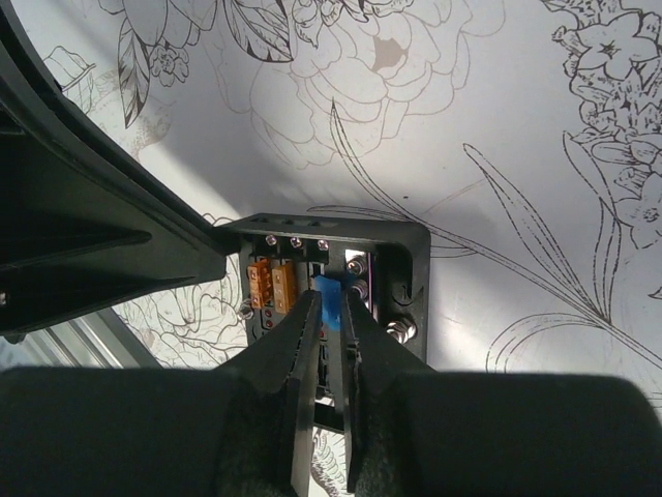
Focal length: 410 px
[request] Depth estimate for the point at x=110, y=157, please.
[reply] 0.141 metres
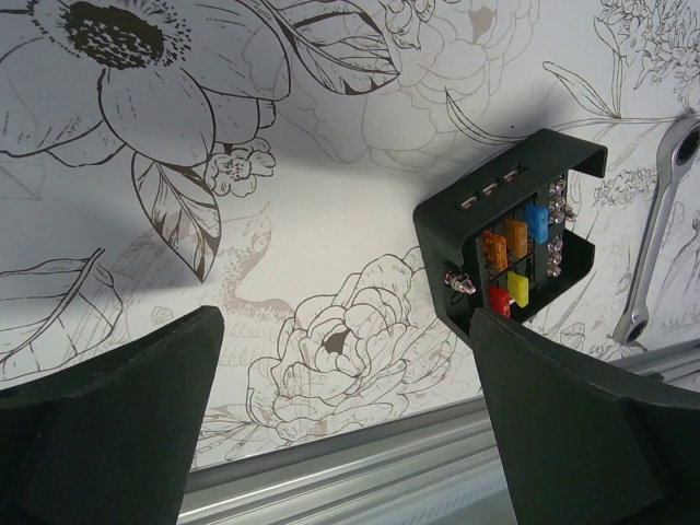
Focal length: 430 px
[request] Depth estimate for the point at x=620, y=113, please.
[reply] 0.240 metres
